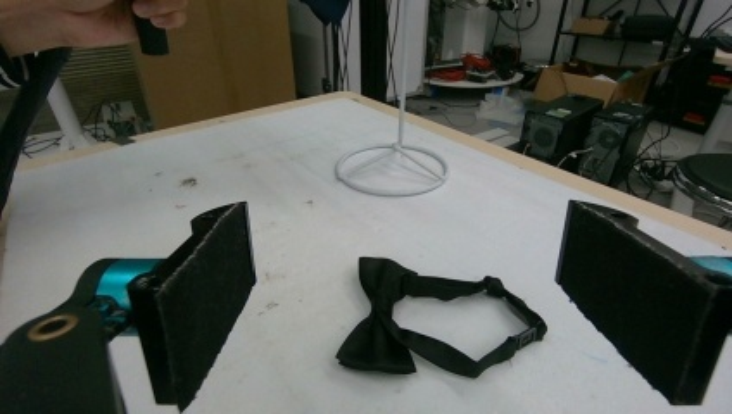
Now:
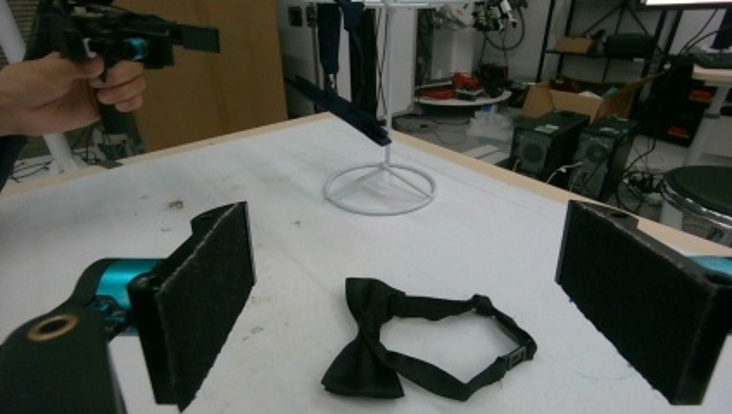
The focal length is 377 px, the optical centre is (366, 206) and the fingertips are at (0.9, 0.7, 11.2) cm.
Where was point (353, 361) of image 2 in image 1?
[366, 337]
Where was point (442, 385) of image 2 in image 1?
[454, 362]
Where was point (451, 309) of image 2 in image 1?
[462, 290]
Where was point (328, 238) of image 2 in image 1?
[341, 218]
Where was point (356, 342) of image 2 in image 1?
[369, 319]
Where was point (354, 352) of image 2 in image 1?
[368, 329]
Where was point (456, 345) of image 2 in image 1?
[468, 325]
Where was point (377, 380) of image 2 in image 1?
[390, 356]
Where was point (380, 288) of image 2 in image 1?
[393, 268]
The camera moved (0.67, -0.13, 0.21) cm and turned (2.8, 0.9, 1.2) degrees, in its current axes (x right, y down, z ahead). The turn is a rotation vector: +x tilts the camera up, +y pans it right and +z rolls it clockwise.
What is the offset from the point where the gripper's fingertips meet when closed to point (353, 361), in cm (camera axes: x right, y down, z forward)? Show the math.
Match in image 1: (366, 337)
Lens distortion: small, but the parallax is too slight for a reliable depth
Depth ≈ 23.0 cm
Right of the camera = (x - centre x) * depth / focal length = (353 - 366) * 23.0 / 377 = -0.8 cm
Down from the camera = (y - centre y) * depth / focal length = (361 - 206) * 23.0 / 377 = 9.5 cm
Offset = (right, down, depth) - fingertips = (-0.8, 9.5, 23.0) - (0.9, 0.7, 11.2) = (-1.7, 8.8, 11.8) cm
Would closing now pinch that exact spot? no
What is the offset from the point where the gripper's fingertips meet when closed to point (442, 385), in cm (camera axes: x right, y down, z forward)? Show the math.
Match in image 1: (454, 362)
Lens distortion: small
Without the rotation = (454, 362) rotated by (-2.8, -0.9, -1.2) degrees = (453, 382)
Parallax in x = 453 - 442 = 11 px
Pixels from centre = 453 - 366 = 87 px
Depth = (focal length * move right - pixels from centre * move ahead) / parallax = (377 * 0.67 - 87 * 0.21) / 11 = (252.59 - 18.27) / 11 = 234.32 / 11 = 21.3 cm
Right of the camera ≈ 4.4 cm
Down from the camera ≈ 10.3 cm
Offset = (right, down, depth) - fingertips = (4.4, 10.3, 21.3) - (0.9, 0.7, 11.2) = (3.5, 9.6, 10.1) cm
Would closing now pinch that exact spot? no
